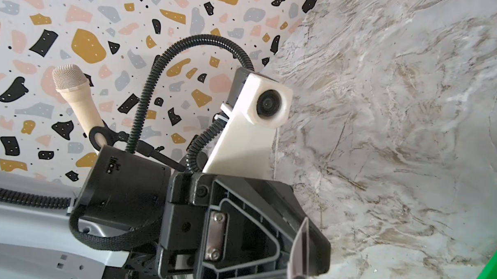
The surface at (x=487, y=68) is 0 centimeters above the tabletop.
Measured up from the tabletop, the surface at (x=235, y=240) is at 23 centimeters.
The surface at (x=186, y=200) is 25 centimeters above the tabletop.
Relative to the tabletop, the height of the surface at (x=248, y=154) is 23 centimeters.
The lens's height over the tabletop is 36 centimeters.
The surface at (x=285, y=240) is 24 centimeters above the tabletop.
